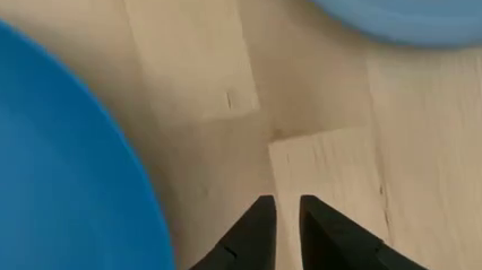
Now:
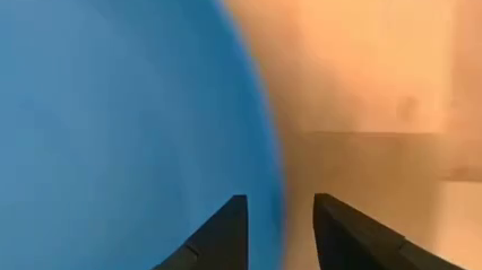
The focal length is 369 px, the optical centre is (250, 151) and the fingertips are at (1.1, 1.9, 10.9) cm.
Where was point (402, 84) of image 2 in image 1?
[221, 79]
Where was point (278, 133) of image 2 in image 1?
[135, 148]
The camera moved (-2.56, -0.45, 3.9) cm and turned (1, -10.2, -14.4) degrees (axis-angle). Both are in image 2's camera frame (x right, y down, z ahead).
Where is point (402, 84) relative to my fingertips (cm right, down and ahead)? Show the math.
Same point in image 1: (221, 79)
Lens distortion: small
With the camera's turn undone = (221, 79) rotated by (-1, 10.2, 14.4) degrees = (304, 88)
Parallax in x = 304 − 402 = -98 px
Pixels from centre = 304 − 250 = 54 px
Depth = (focal length × move right − pixels from centre × move ahead) ÷ parallax = (369 × (-2.56) − 54 × 3.9) ÷ (-98) = (-944.64 − 210.6) ÷ (-98) = -1155.24 ÷ (-98) = 11.8 cm
Right of the camera = (x − centre x) × depth ÷ focal length = (402 − 250) × 11.8 ÷ 369 = 4.9 cm
Down from the camera = (y − centre y) × depth ÷ focal length = (84 − 151) × 11.8 ÷ 369 = -2.1 cm
Offset = (right, down, depth) − fingertips = (4.9, -2.1, 11.8) − (1.1, 1.9, 10.9) = (3.8, -4.0, 0.9) cm
Is that point where the fingertips would close? no
